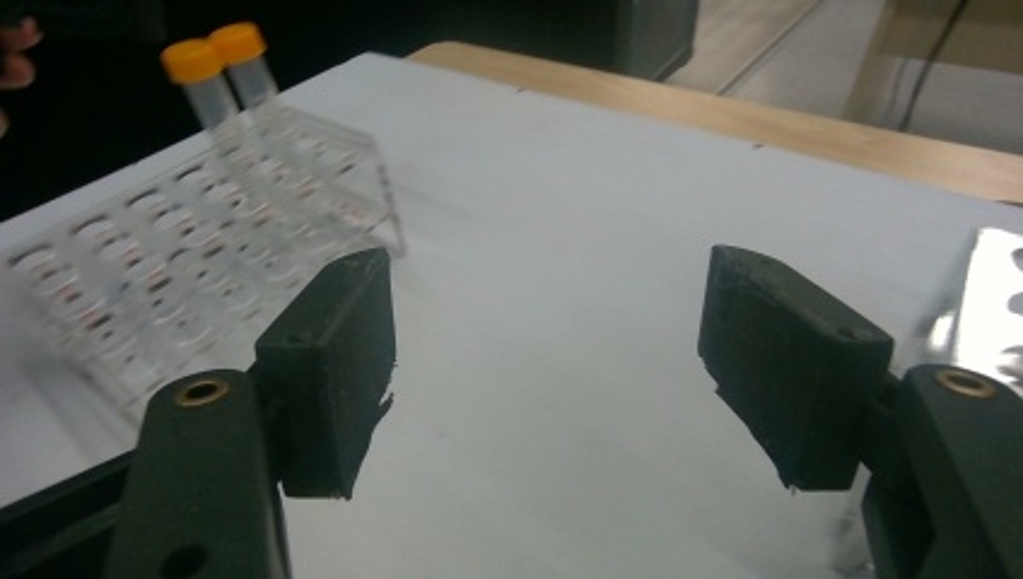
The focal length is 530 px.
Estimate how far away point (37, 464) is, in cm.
22.3
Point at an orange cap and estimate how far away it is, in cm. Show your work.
Pixel: (235, 39)
Edges: (219, 52), (260, 32)
Size in the image = sqrt((260 - 219)^2 + (52 - 32)^2) = 46 px
True size: about 2.1 cm
Depth = focal length * true size / size in the image = 530 * 2.1 / 46 = 24.2 cm
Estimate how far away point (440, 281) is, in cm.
28.6
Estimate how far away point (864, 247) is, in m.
0.274
